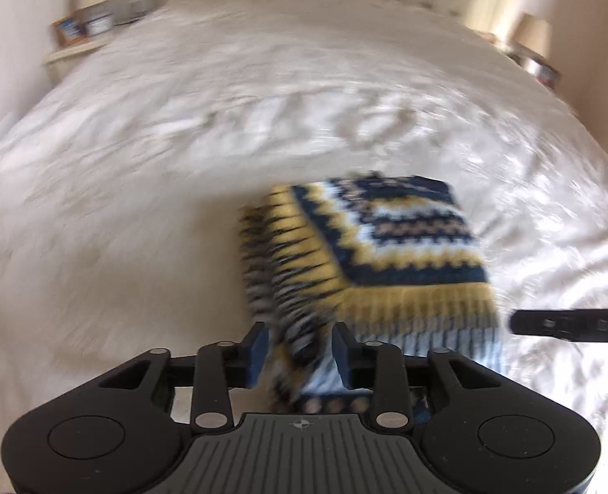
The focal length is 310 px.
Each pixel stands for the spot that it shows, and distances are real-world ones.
Find the distance between point <483, 158> and point <367, 56>.
Answer:
approx 448 mm
Depth reading at point <280, 253>?
Answer:
251 mm.
Point <105, 316> is how far from point <280, 253>?
Answer:
Just about 167 mm.
Estimate the camera's range to point <483, 158>.
Answer:
447 mm or so.
What's the camera depth reading for point <498, 108>?
Answer:
The depth is 641 mm.
Can you estimate how far point <103, 278> is from point <102, 106>?
Answer:
Straight line: 377 mm.
How much greater is the camera distance to point <367, 56> than to point <102, 106>?
Answer:
Estimated 266 mm.
Point <103, 278> is how far from the camera?
Answer:
That's 242 mm.
